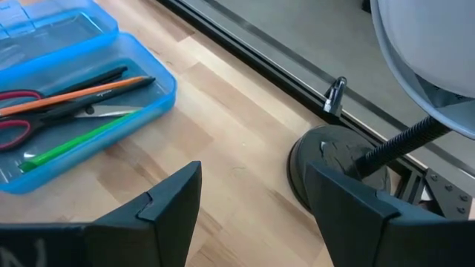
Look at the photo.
The orange pencil has a depth from the camera of 26.6 cm.
To grasp the green pen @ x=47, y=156, the jaws have to slide left.
The depth of the green pen is 24.8 cm.
Measured against the claw, the orange pencil lies left.
